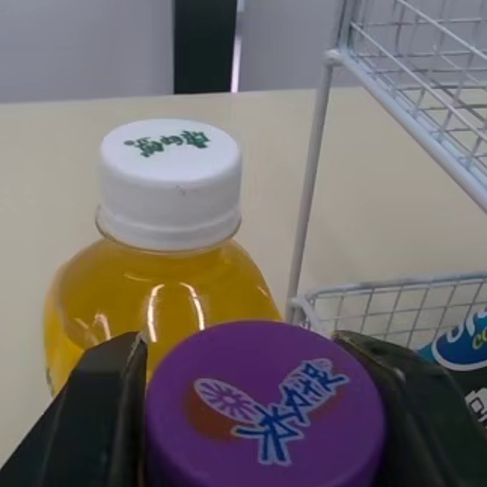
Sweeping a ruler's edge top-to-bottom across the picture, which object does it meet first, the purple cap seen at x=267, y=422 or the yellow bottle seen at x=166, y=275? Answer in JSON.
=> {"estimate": "the yellow bottle"}
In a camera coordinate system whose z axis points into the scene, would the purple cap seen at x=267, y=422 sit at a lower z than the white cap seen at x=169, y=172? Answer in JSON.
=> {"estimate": "yes"}
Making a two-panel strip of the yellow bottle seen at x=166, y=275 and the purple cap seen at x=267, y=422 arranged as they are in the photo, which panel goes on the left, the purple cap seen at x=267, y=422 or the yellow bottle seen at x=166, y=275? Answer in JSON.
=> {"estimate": "the yellow bottle"}
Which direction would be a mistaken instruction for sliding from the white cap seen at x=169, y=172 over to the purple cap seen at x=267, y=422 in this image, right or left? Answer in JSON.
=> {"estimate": "left"}
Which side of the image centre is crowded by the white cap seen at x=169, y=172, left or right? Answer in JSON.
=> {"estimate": "left"}
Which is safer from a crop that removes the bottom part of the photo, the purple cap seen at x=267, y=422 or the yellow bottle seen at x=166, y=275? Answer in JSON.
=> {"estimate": "the yellow bottle"}
